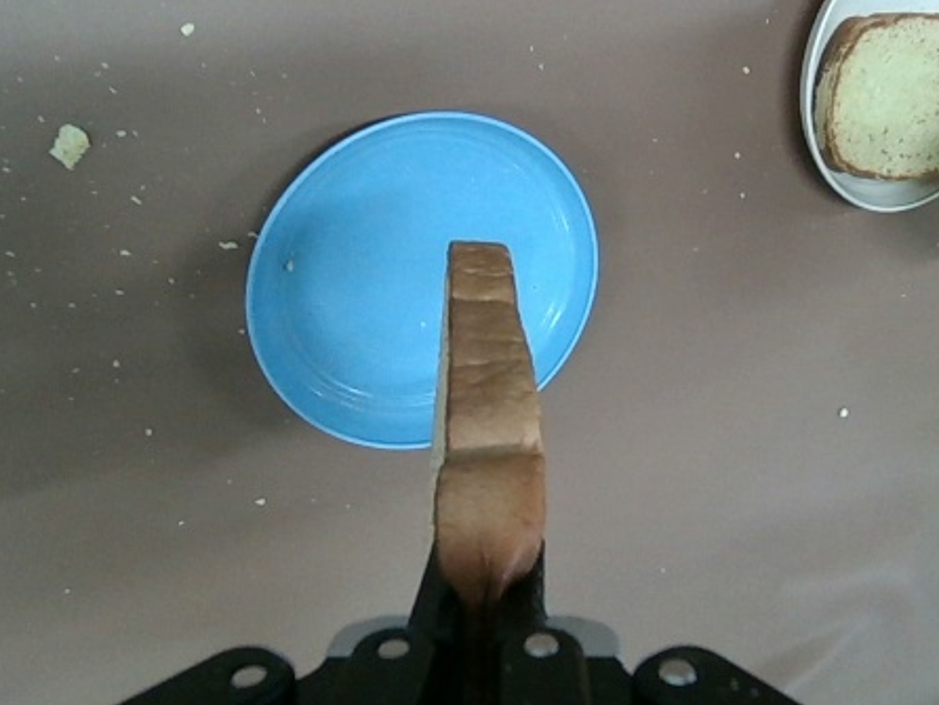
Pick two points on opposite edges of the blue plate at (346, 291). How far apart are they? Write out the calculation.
Actual size: about 19.6 cm
Opposite edges: (257, 359), (581, 191)
Size in the image = sqrt((581 - 257)^2 + (359 - 191)^2) = 365 px
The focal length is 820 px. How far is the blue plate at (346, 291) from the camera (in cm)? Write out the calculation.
Depth = focal length * actual size / size in the image = 820 * 19.6 / 365 = 44.0 cm
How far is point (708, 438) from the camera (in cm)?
61.0
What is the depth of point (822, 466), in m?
0.678
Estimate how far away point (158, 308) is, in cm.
41.2
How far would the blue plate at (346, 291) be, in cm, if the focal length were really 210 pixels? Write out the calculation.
Depth = focal length * actual size / size in the image = 210 * 19.6 / 365 = 11.3 cm
